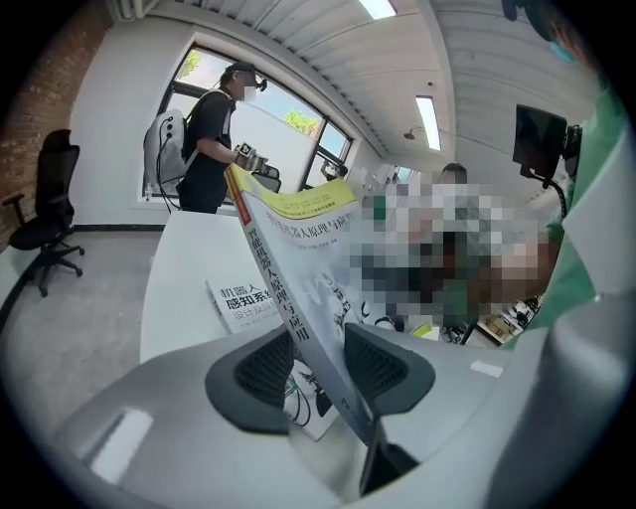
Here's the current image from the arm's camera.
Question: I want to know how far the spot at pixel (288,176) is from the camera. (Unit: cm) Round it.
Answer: 264 centimeters

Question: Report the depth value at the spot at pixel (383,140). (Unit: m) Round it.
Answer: 3.06 meters

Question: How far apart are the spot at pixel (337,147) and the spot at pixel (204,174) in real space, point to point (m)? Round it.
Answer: 3.23 meters

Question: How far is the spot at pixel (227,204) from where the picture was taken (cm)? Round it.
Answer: 215 centimeters

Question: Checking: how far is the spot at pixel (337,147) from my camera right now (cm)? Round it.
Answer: 296 centimeters

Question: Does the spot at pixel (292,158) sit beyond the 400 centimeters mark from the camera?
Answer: Nope

